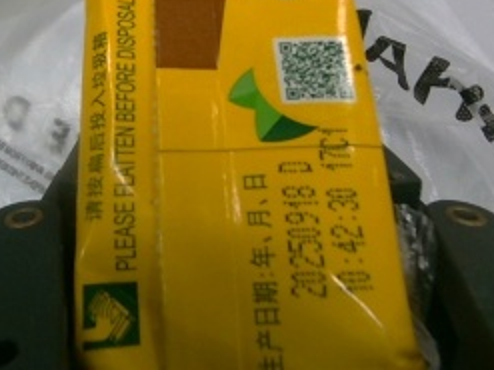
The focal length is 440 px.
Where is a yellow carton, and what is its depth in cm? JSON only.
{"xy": [239, 273], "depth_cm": 6.2}
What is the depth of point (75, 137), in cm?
19.1
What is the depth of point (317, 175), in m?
0.066
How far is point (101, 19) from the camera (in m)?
0.076
